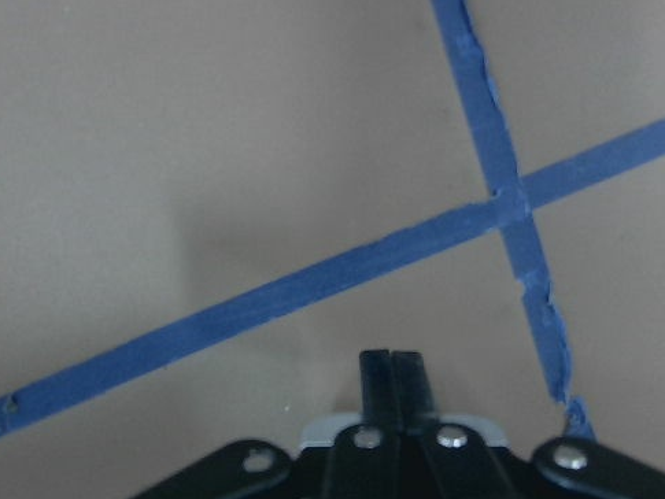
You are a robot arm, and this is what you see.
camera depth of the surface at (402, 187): 0.162 m
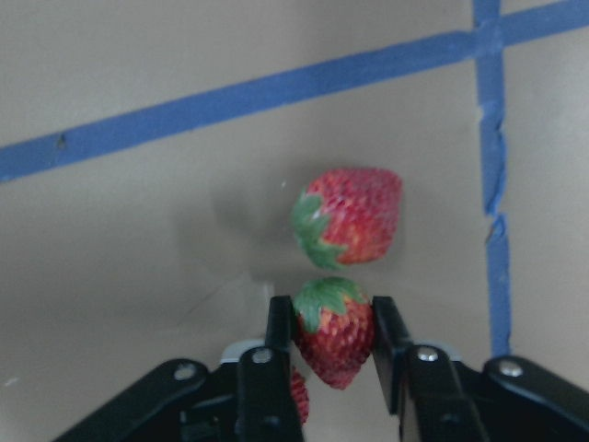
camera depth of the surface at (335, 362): 0.137 m
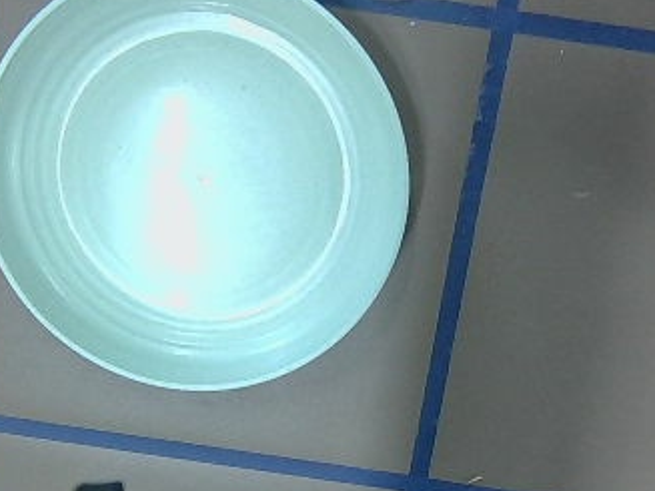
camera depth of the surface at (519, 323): 0.460 m
